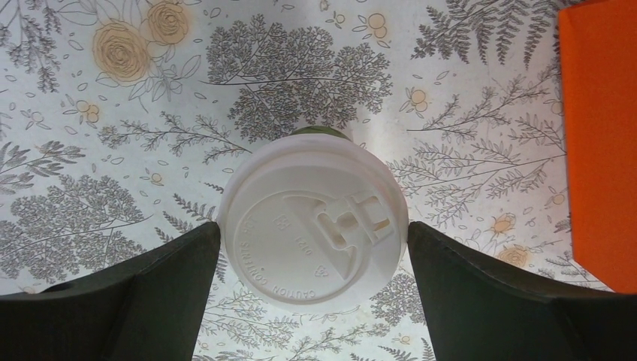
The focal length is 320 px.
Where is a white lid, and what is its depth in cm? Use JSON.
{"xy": [312, 219], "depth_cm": 13.9}
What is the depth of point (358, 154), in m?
0.142
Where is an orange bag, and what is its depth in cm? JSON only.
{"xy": [598, 28], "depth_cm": 18.1}
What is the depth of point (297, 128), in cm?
24.4
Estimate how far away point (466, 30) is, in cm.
22.0
